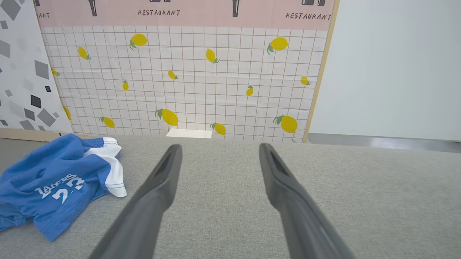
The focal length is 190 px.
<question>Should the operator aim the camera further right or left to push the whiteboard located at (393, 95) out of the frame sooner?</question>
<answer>left</answer>
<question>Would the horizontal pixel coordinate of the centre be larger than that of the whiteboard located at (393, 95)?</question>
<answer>no</answer>
